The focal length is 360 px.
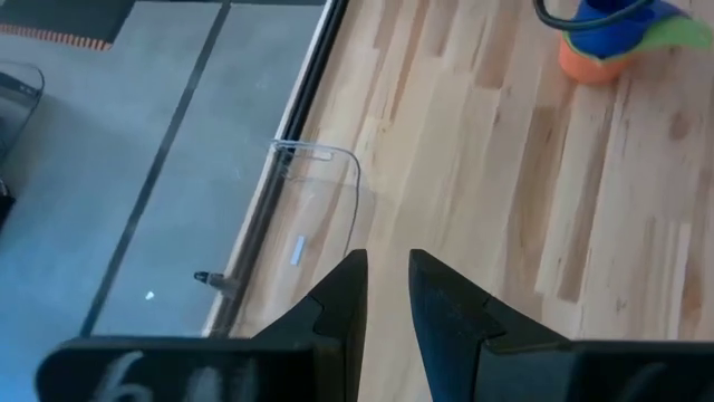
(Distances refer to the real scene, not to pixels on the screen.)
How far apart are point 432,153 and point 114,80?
245.1cm

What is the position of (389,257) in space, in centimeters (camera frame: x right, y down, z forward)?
(4.0, 6.9, 46.8)

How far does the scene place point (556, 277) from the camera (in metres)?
0.403

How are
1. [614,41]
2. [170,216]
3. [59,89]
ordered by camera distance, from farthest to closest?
1. [59,89]
2. [170,216]
3. [614,41]

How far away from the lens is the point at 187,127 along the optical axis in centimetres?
188.7

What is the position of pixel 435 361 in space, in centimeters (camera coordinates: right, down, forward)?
(1.7, 3.6, 8.2)

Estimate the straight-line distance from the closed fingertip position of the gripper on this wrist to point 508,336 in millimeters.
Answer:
53

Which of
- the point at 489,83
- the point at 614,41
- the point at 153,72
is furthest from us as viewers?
the point at 153,72

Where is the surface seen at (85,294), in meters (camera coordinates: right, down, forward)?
(-1.357, 0.446, 1.770)

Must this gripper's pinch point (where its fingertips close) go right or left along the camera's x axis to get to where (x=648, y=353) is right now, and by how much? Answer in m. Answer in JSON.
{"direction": "right", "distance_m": 0.019}

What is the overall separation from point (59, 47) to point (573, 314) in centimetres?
335.5

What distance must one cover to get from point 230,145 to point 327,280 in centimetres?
181.0

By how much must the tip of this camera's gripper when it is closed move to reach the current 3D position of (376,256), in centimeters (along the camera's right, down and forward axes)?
(1.2, 4.9, 36.4)

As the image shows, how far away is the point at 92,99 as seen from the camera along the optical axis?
2218 millimetres

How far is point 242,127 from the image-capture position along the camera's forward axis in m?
1.764

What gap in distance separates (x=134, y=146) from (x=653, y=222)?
224.8 centimetres

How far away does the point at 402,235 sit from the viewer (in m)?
0.471

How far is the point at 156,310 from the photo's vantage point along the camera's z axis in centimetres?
161.2

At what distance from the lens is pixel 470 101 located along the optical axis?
49.3 cm

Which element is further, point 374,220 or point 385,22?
point 385,22

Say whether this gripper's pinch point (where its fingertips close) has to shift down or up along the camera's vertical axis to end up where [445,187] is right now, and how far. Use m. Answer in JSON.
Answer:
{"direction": "up", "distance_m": 0.041}

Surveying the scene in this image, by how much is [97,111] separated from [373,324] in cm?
245.9

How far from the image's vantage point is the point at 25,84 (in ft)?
8.105

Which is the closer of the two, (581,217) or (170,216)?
(581,217)

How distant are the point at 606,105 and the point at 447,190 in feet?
0.706

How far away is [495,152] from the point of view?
0.463m
